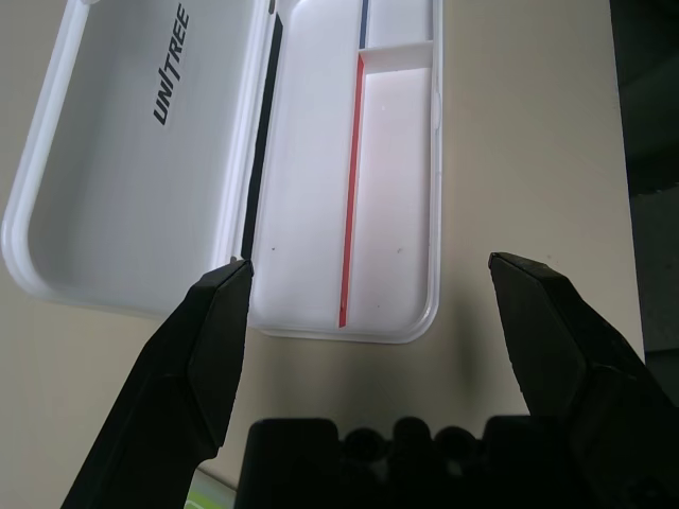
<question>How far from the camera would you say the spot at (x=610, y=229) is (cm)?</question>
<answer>16.0 cm.</answer>
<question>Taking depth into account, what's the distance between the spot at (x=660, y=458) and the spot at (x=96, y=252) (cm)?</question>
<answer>13.9 cm.</answer>
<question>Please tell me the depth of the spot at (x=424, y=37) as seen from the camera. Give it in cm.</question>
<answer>20.6 cm.</answer>
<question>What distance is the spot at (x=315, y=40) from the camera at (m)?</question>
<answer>0.217 m.</answer>
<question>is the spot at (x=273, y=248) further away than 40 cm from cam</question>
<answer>No.</answer>
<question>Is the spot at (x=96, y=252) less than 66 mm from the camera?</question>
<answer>No.</answer>
